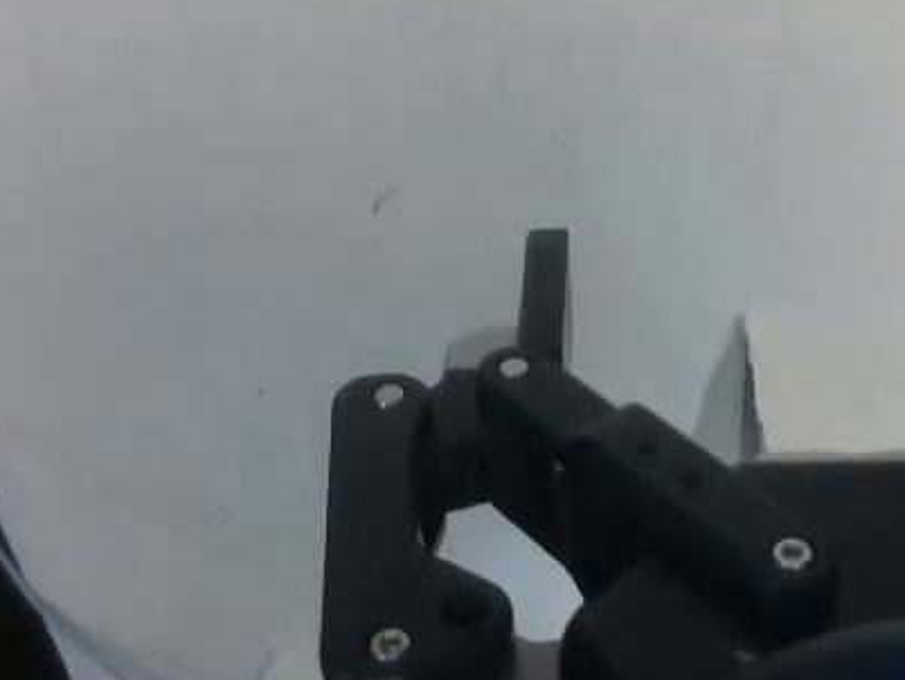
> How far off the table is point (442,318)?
Measured up from the table, point (442,318) is at 0 millimetres.
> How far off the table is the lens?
The camera is 459 millimetres above the table.
